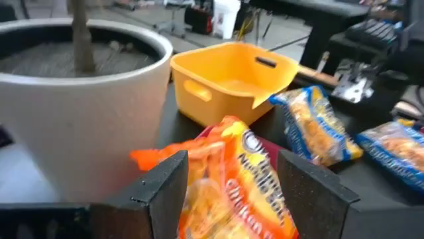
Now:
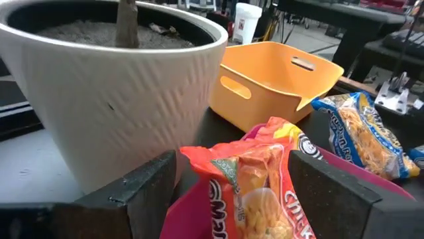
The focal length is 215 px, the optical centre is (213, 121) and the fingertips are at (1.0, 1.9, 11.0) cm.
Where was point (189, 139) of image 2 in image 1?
[147, 142]
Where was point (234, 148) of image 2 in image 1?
[183, 148]
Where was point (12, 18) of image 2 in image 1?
out of view
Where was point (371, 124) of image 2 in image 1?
[321, 115]
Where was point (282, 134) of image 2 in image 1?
[228, 133]
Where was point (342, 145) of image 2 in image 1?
[294, 136]
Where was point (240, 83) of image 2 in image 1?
[203, 87]
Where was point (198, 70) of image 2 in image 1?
[142, 90]
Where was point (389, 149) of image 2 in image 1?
[333, 136]
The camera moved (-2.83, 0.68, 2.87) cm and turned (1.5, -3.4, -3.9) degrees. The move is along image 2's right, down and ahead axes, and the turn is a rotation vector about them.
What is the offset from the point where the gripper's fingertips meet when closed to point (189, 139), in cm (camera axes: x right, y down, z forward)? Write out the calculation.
Match in image 1: (147, 142)
Lens distortion: small
Corrected for the turn = (147, 142) rotated by (-1.5, 3.4, 3.9) degrees = (159, 143)
Parallax in x = 159 - 189 = -30 px
Pixels from centre = 159 - 213 = -54 px
Depth = (focal length * move right - pixels from centre * move ahead) / parallax = (215 * (-2.83) - (-54) * 2.87) / (-30) = (-608.45 - (-154.98)) / (-30) = -453.47 / (-30) = 15.1 cm
Right of the camera = (x - centre x) * depth / focal length = (189 - 213) * 15.1 / 215 = -1.7 cm
Down from the camera = (y - centre y) * depth / focal length = (139 - 121) * 15.1 / 215 = 1.3 cm
From the fingertips = (right, down, depth) - fingertips = (-1.7, 1.3, 15.1) - (1.0, 1.9, 11.0) = (-2.7, -0.6, 4.1) cm
Between the fingers? no
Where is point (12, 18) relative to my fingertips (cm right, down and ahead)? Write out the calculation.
Match in image 1: out of view, so can't triangulate
Depth by eye ≈ 11.9 cm
Right of the camera = (x - centre x) * depth / focal length = (12 - 213) * 11.9 / 215 = -11.1 cm
Down from the camera = (y - centre y) * depth / focal length = (18 - 121) * 11.9 / 215 = -5.7 cm
From the fingertips = (right, down, depth) - fingertips = (-11.1, -5.7, 11.9) - (1.0, 1.9, 11.0) = (-12.1, -7.6, 0.9) cm
Between the fingers? no
